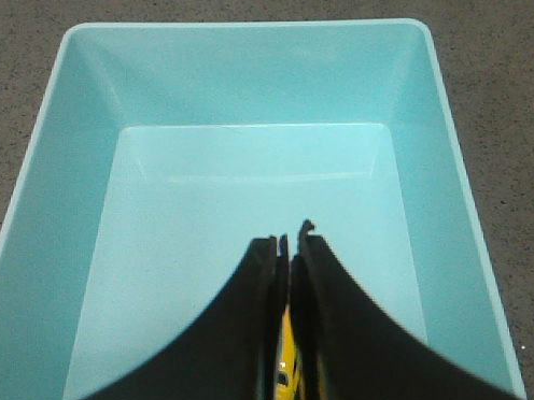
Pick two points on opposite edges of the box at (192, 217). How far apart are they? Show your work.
Actual span ≈ 23.9 cm
Opposite edges: (1, 231), (471, 199)
Span in pixels = √((471 - 1)² + (231 - 199)²) = 471 px
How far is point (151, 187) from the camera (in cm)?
39.7
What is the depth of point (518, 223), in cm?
38.4
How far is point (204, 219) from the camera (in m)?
0.38
